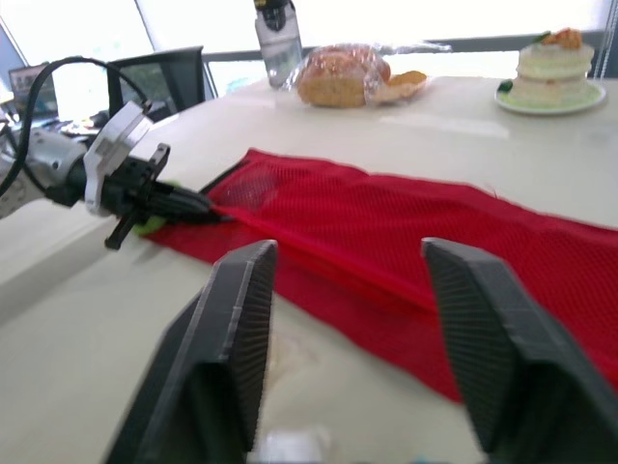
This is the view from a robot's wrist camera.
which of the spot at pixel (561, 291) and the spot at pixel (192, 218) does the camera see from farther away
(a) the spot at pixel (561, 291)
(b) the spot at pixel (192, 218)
(b) the spot at pixel (192, 218)
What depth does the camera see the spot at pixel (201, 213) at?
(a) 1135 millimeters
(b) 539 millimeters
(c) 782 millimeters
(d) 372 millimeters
(d) 372 millimeters
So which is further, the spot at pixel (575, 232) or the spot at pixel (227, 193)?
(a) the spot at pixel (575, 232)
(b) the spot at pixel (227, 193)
(b) the spot at pixel (227, 193)
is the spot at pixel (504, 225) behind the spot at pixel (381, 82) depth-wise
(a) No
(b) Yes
(a) No
